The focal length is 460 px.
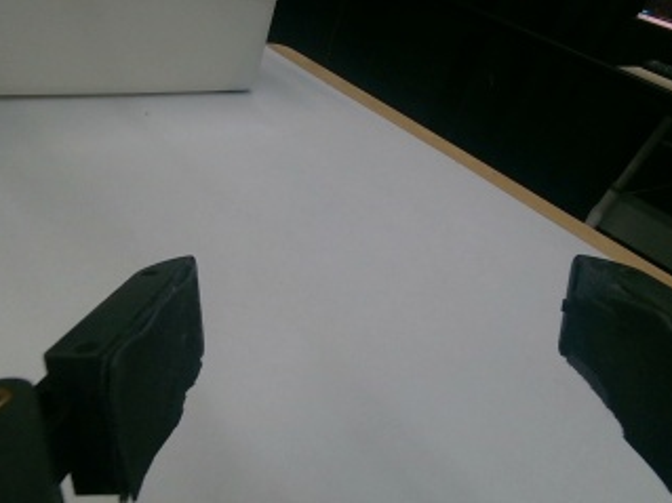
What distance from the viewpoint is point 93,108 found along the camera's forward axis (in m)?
0.36

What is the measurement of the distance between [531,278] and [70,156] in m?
0.33

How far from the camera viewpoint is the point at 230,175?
33.3 cm

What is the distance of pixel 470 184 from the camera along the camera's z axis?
1.461 ft

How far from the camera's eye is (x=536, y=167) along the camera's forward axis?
5.453 ft

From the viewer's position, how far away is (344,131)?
1.513 feet

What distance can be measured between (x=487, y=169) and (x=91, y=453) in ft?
1.81

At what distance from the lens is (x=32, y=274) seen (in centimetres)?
21.5

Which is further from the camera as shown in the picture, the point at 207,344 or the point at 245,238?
the point at 245,238

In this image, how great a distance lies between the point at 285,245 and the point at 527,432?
16.8 centimetres

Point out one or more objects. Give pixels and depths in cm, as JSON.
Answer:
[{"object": "bin", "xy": [95, 38], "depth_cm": 34.1}]

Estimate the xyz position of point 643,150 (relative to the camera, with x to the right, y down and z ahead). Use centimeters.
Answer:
(97.3, -32.0, 142.6)

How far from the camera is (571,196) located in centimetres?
166.4

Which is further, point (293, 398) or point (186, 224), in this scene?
point (186, 224)

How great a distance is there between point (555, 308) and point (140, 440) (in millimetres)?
304

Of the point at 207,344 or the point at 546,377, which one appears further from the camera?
the point at 546,377

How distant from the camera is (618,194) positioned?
5.004 feet

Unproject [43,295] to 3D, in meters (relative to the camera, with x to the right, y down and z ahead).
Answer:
(-0.133, 0.020, 0.208)
